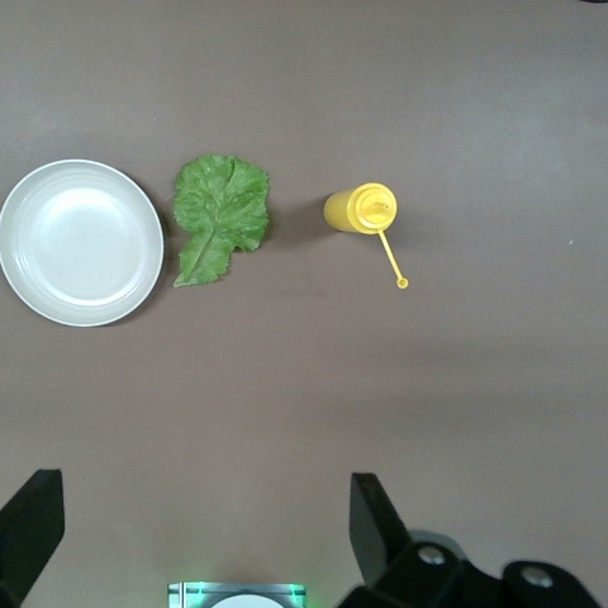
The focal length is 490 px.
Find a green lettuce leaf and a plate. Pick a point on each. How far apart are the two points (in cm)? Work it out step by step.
Green lettuce leaf: at (222, 190), depth ≈ 57.6 cm
Plate: at (79, 234), depth ≈ 60.0 cm
Gap across the image ≈ 18.3 cm
Depth gap = 60.0 - 57.6 = 2.4 cm
Distance = √(gap across the image² + depth gap²) = √(18.3² + 2.4²) = 18.5 cm
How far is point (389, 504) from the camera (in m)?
0.13
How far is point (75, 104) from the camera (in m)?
0.58
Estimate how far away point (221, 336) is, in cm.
62.9
